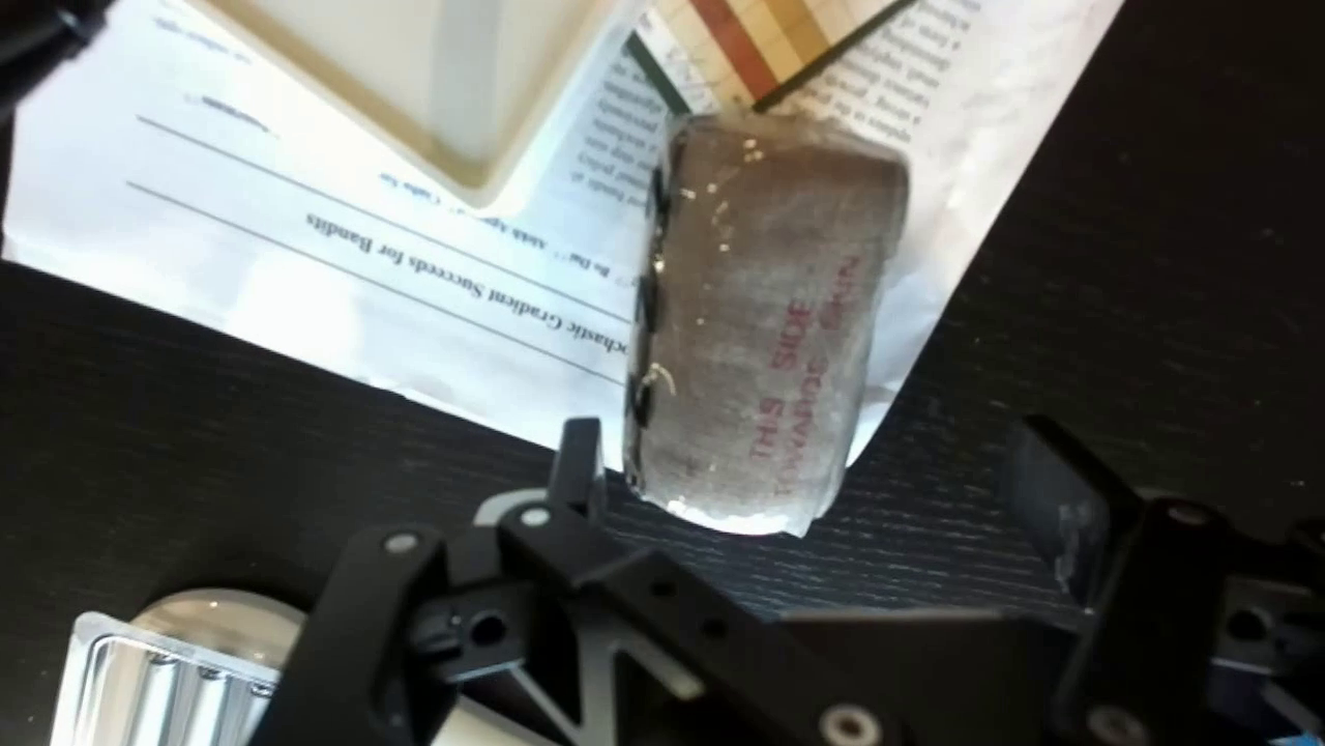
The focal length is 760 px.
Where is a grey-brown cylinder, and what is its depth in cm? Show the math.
Position in the image: (765, 321)
Opposite edges: (635, 304), (874, 337)
Size in pixels = √((874 - 635)² + (337 - 304)²) = 241 px
Physical size ≈ 4.8 cm
Distance from the camera = focal length · physical size / size in pixels = 760 · 4.8 / 241 = 15.1 cm
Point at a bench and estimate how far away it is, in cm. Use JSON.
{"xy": [1160, 279], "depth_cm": 18.6}
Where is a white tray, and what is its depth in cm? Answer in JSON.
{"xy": [559, 116], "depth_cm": 17.0}
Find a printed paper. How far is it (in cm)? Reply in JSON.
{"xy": [487, 351], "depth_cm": 19.3}
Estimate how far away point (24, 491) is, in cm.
21.4
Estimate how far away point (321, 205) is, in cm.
18.0
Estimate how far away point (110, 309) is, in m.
0.194
